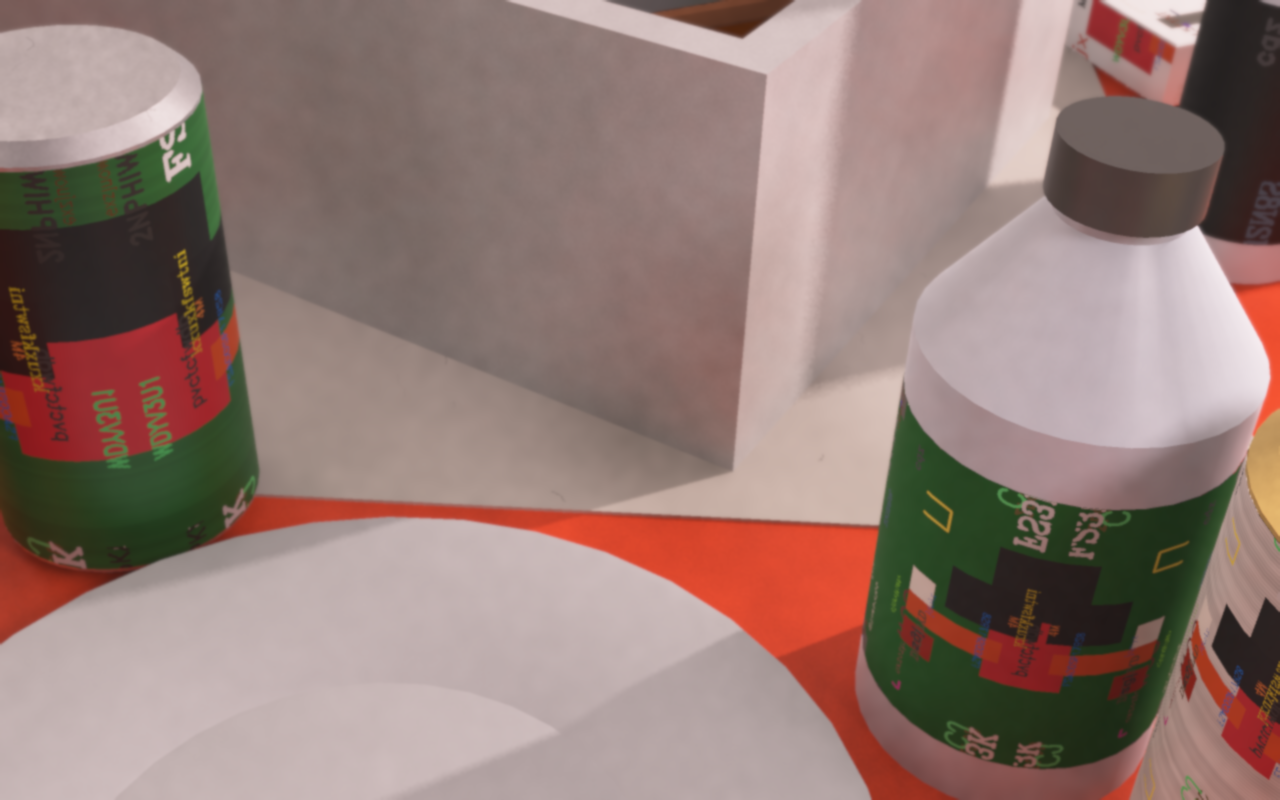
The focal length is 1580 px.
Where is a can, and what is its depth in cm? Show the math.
Position in the image: (114, 306)
Edge pixels: (129, 571), (130, 31)
Apparent size = √((130 - 129)² + (571 - 31)²) = 540 px
Actual size ≈ 13.1 cm
Depth = focal length × actual size / apparent size = 1580 × 13.1 / 540 = 38.3 cm
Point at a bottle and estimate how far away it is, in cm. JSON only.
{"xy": [1060, 470], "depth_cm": 29.2}
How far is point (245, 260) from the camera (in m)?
0.506
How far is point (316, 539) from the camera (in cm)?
39.2
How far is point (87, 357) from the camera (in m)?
0.355
